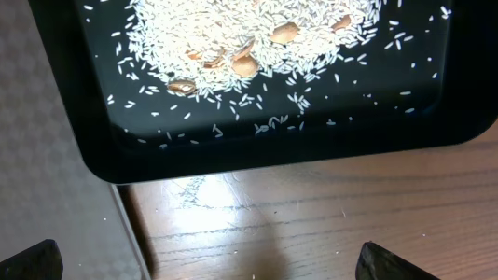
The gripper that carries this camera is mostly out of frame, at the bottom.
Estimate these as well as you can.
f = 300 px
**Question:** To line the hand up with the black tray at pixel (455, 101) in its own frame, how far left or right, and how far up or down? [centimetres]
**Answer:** The in-plane displacement from the gripper axis to the black tray at pixel (455, 101) amounts to 17.1 cm right and 2.1 cm up.

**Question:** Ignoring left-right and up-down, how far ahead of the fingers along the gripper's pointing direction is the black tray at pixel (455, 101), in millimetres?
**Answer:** Still 133 mm.

